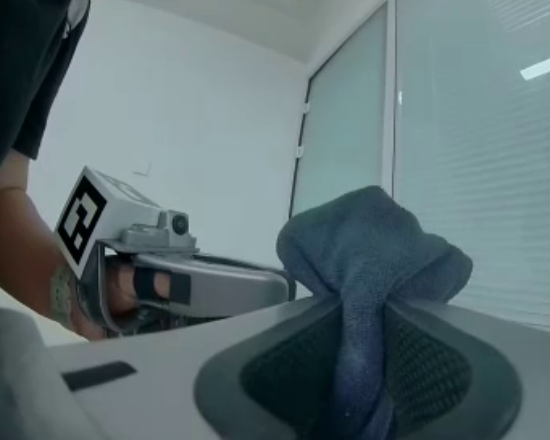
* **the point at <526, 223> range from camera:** 0.308 metres
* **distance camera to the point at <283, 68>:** 1.567 metres
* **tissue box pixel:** No tissue box visible
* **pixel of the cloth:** <368, 242>
